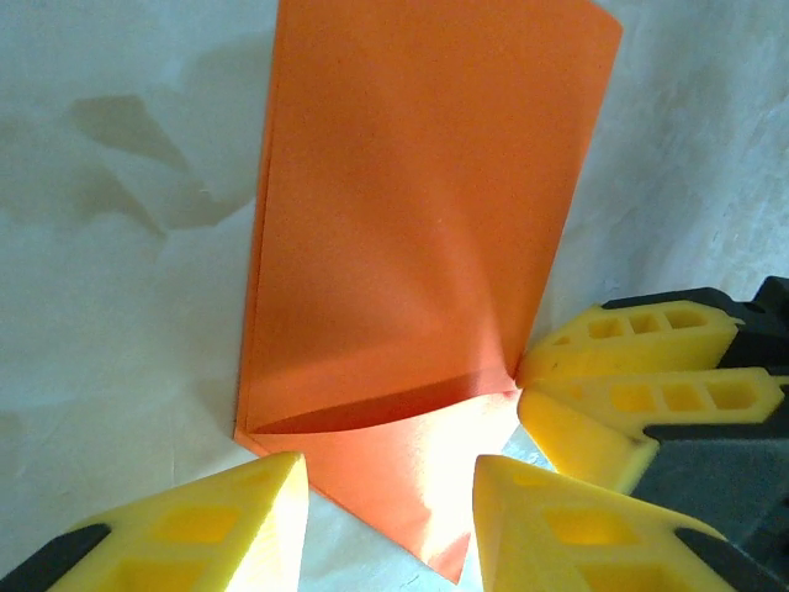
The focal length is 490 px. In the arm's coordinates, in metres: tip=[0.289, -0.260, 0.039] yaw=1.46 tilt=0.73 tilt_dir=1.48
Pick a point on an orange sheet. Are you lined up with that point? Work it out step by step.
Orange sheet: pixel (428, 123)
Spot straight below the gripper: (318, 416)
Gap right in the image ≈ 0.030 m
Gap up in the image ≈ 0.061 m
Image right, in the arm's axes = (cos(yaw), sin(yaw)) = (cos(1.46), sin(1.46)) = (0.111, 0.994)
Image up, in the arm's axes = (-sin(yaw), cos(yaw)) = (-0.994, 0.111)
Move = gap right × image right + gap up × image up = 0.030 × (0.111, 0.994) + 0.061 × (-0.994, 0.111) = (-0.057, 0.037) m
Target = tip + move = (0.289, -0.260) + (-0.057, 0.037) = (0.232, -0.223) m
Distance to move = √((-0.057)² + 0.037²) = 0.068 m
Lined up (within 0.02 m)? 0.068 ≥ 0.02, so no
